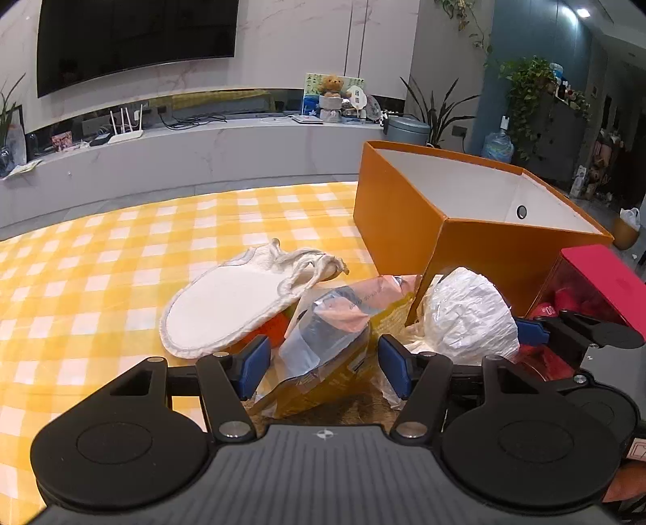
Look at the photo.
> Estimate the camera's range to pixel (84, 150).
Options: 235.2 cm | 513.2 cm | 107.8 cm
107.8 cm
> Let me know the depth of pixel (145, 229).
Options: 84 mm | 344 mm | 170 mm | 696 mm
344 mm
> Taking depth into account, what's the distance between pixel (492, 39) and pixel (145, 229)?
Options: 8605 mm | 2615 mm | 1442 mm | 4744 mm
2615 mm
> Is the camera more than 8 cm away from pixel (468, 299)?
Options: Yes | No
Yes
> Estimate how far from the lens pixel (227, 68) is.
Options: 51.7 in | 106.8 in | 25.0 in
51.7 in
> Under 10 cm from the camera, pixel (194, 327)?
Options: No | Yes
No
